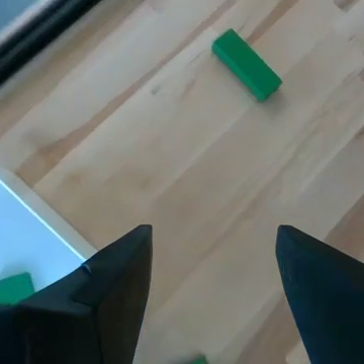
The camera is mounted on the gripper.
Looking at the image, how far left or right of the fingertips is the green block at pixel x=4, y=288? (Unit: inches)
6 left
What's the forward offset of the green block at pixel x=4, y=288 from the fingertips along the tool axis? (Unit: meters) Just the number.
0.12
